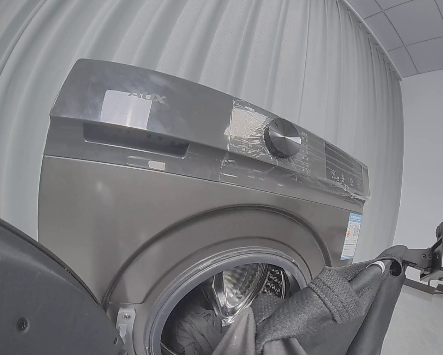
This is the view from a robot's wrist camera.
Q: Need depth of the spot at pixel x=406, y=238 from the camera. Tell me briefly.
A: The camera sees the spot at pixel x=406, y=238 at a depth of 1385 mm.
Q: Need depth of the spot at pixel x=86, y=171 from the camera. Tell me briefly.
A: The camera sees the spot at pixel x=86, y=171 at a depth of 187 mm.
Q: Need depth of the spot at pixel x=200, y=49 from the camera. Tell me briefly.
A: The camera sees the spot at pixel x=200, y=49 at a depth of 793 mm.
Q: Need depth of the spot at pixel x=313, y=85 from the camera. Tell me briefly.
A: The camera sees the spot at pixel x=313, y=85 at a depth of 1050 mm.
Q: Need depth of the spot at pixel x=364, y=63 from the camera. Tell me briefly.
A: The camera sees the spot at pixel x=364, y=63 at a depth of 1372 mm.
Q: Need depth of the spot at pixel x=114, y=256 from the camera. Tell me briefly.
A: The camera sees the spot at pixel x=114, y=256 at a depth of 191 mm.
